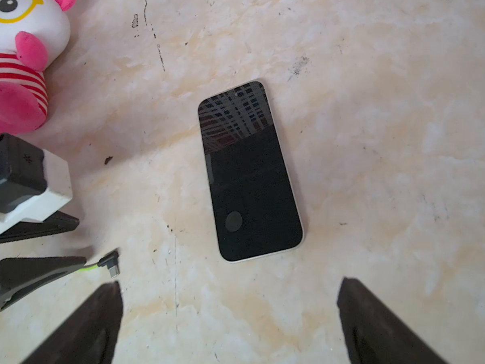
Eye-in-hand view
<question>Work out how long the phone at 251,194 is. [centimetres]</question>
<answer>15</answer>
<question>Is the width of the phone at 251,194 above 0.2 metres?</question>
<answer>no</answer>
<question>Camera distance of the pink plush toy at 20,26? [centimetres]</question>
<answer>32</answer>
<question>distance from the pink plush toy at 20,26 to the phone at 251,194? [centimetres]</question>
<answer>33</answer>
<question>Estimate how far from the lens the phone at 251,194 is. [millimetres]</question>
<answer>236</answer>
